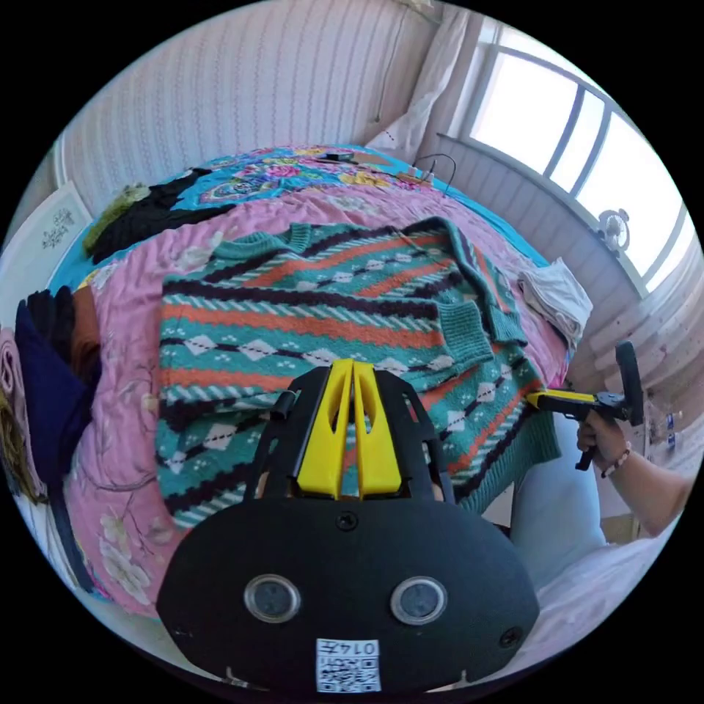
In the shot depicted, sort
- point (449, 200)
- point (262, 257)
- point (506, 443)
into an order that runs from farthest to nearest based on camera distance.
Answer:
point (449, 200), point (262, 257), point (506, 443)

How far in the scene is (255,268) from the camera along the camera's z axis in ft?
1.122

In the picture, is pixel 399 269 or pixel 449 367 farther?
pixel 399 269

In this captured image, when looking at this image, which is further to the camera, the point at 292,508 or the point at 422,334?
the point at 422,334

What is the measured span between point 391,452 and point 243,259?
42.9 cm

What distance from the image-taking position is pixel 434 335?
12.95 inches

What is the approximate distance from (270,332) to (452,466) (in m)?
0.313

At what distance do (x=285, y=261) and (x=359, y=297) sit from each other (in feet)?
0.512

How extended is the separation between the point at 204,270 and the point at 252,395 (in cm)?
30.6

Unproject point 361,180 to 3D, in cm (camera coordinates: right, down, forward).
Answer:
(3.6, -83.7, 75.0)

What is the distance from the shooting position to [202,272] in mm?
330

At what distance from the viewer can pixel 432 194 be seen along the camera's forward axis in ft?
2.644

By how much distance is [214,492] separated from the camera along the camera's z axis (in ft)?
0.606

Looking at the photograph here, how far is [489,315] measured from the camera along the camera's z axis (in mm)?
361

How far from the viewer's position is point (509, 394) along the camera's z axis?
1.017 feet

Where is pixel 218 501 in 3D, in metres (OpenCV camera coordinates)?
(-0.162, 0.170, 0.181)

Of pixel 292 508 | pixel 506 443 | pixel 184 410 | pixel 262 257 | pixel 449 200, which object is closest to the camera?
pixel 292 508

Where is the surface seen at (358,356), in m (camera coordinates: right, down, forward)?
(0.007, -0.005, 0.291)

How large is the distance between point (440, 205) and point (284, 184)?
0.670 m

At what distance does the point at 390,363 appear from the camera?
0.984ft

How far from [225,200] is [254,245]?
46.2 cm

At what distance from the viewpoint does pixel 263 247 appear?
1.161 feet

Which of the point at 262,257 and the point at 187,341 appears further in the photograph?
the point at 262,257
